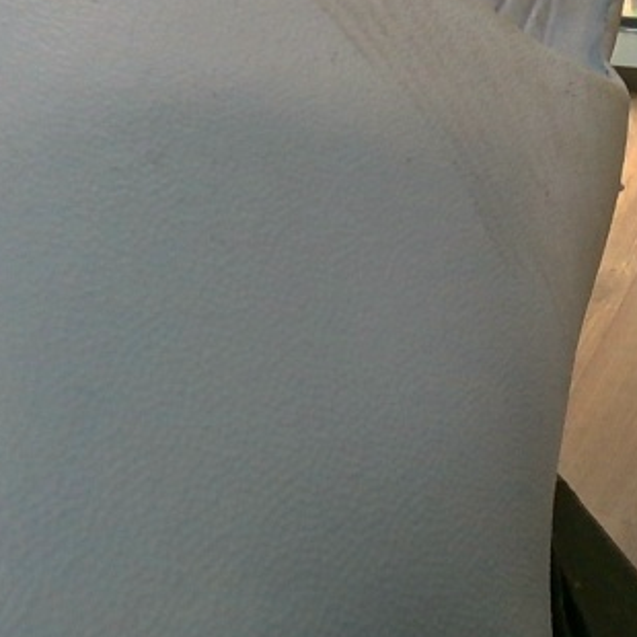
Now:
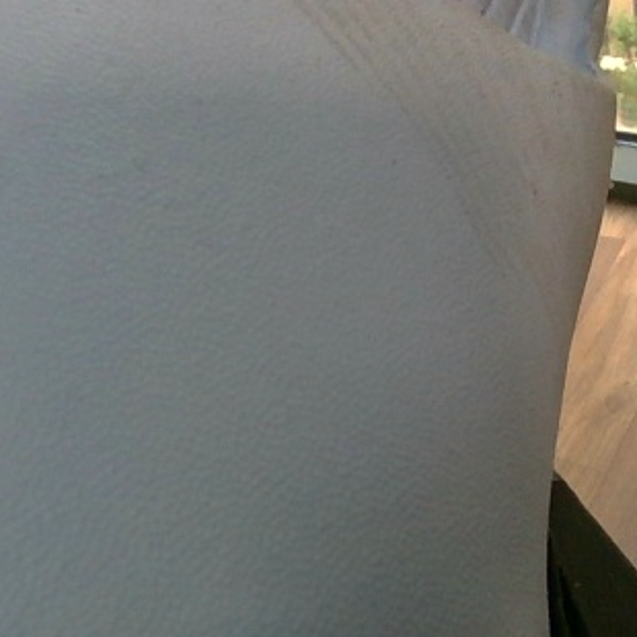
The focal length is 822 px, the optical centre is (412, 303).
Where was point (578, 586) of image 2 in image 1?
on the gripper
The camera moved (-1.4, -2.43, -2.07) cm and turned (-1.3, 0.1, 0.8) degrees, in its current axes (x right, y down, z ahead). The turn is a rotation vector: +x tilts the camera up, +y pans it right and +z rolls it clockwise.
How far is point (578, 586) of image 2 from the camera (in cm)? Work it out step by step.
Same point in image 1: it moves with the camera, so can't triangulate
Estimated depth ~ 7.2 cm
